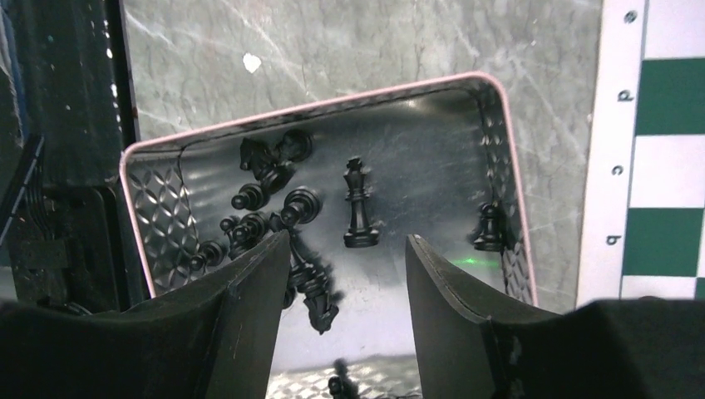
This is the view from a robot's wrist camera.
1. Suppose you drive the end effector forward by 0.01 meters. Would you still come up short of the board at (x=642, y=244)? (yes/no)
yes
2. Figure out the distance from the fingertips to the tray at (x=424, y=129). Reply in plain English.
That's about 0.079 meters.
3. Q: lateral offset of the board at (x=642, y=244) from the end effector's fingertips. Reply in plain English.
About 0.156 meters right, I think.
